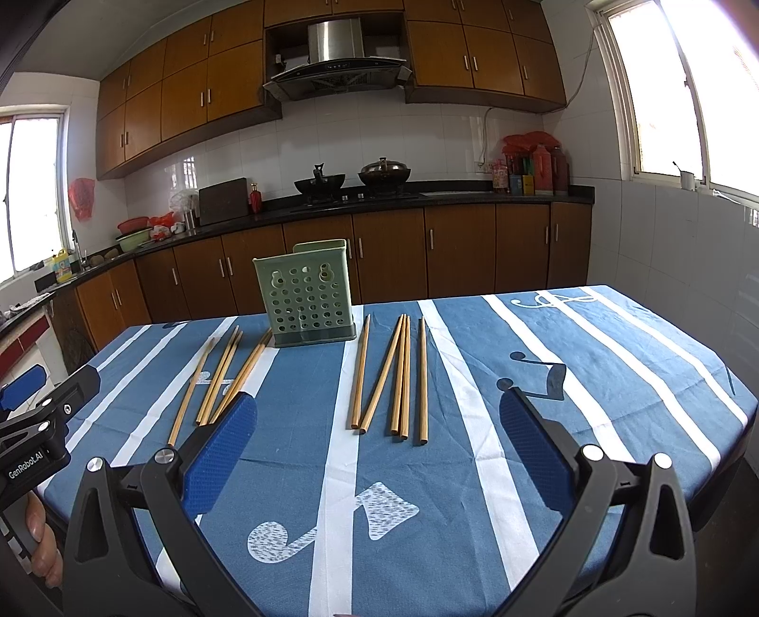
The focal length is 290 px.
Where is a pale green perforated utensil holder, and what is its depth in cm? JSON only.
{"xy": [304, 285], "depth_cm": 40.7}
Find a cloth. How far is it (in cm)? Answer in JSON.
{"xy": [325, 519], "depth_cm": 18.3}
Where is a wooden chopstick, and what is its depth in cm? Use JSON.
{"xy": [391, 350], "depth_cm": 40.1}
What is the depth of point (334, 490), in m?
0.209
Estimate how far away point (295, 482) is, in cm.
21.6
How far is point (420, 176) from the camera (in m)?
1.948
